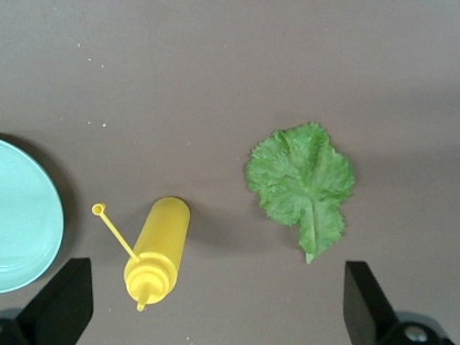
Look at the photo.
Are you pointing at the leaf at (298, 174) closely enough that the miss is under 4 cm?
no
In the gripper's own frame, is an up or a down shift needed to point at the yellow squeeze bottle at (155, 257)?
It's down.
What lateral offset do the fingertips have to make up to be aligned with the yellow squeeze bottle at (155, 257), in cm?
7.3 cm left.
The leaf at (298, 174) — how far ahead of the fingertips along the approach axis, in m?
Looks like 0.332 m.
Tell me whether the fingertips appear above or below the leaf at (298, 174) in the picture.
In the picture, the fingertips are below the leaf at (298, 174).
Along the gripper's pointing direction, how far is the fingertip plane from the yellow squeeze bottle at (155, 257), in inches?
Around 8.3 in forward.
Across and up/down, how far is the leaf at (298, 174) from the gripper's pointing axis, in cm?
Go 6.9 cm right and 4.9 cm down.
